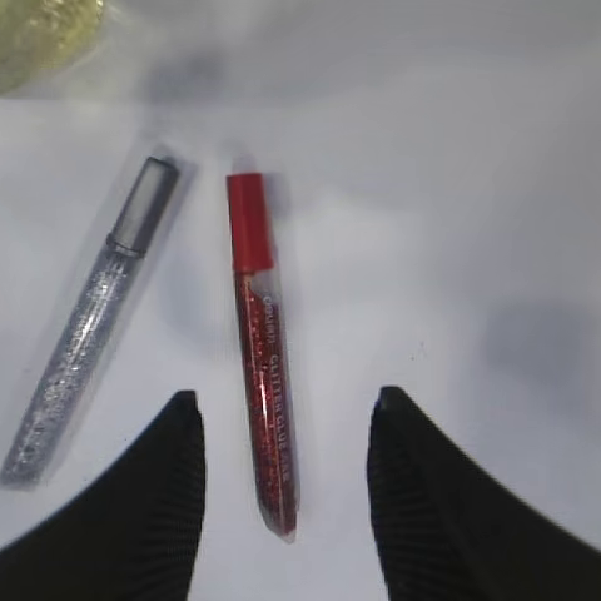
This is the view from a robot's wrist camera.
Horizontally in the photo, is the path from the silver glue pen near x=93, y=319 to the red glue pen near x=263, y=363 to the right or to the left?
right
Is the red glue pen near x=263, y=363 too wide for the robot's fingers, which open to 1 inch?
no
